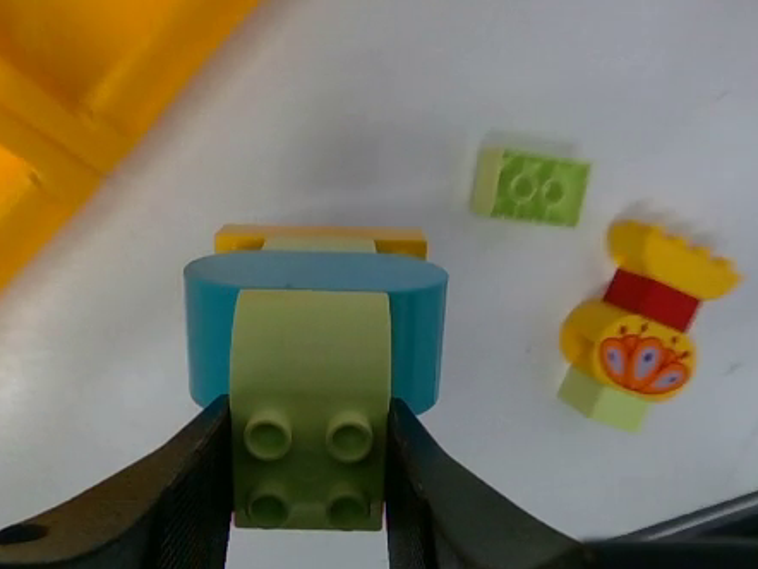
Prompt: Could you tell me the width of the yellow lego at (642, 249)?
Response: 22 mm

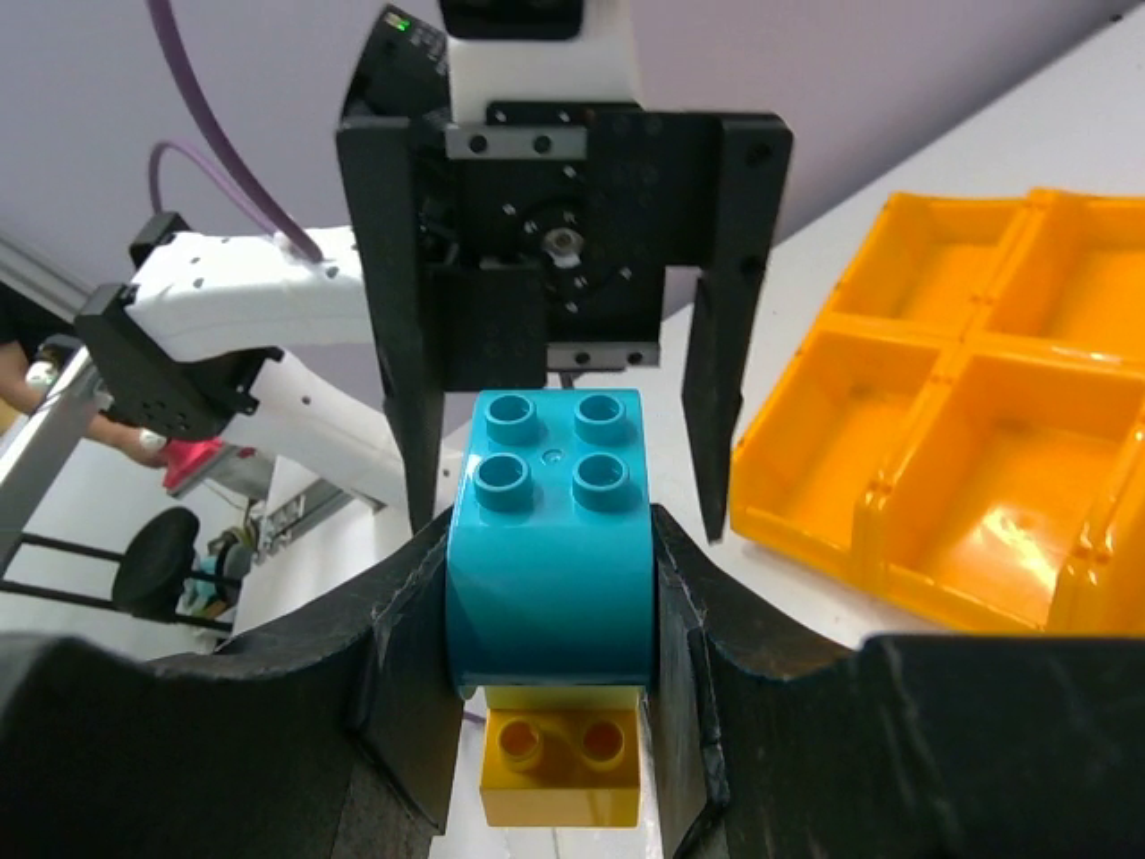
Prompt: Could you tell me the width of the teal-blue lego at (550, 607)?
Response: 33 mm

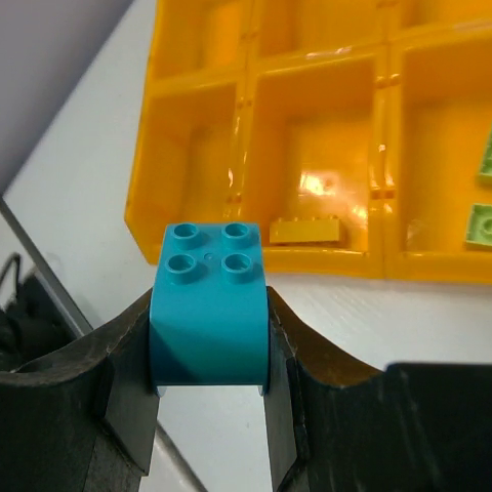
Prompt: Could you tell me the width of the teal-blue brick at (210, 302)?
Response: 33 mm

